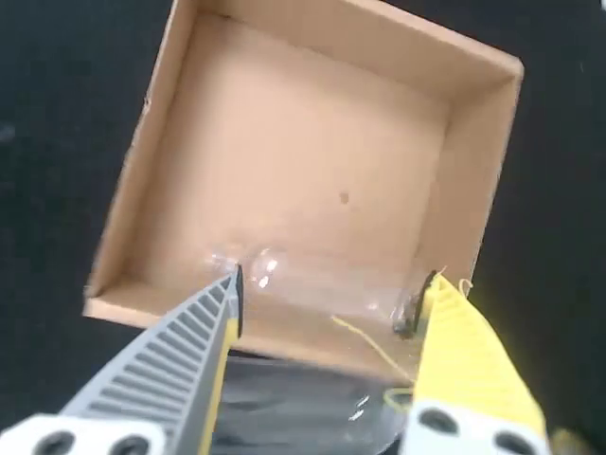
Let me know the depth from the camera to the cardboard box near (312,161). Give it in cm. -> 24.7
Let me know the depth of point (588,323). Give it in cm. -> 26.4
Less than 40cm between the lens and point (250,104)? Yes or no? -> yes
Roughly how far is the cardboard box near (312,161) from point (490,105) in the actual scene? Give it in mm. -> 98
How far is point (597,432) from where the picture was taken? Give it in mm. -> 267
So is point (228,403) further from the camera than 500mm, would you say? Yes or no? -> no
